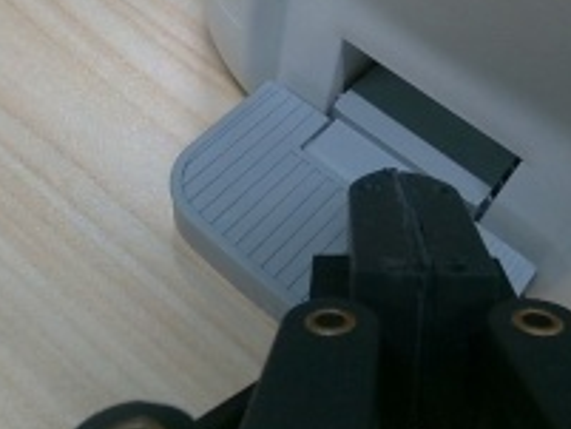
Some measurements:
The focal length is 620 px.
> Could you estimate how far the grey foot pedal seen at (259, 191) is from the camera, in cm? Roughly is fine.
The distance from the camera to the grey foot pedal seen at (259, 191) is 12 centimetres.
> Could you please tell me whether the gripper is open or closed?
The gripper appears to be closed.
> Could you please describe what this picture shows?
A black gripper is in front of a ridged grey plastic pedal that sticks out from a slot in a pale grey object standing on a light wood-grain surface.
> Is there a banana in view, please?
No, there is no banana in view.
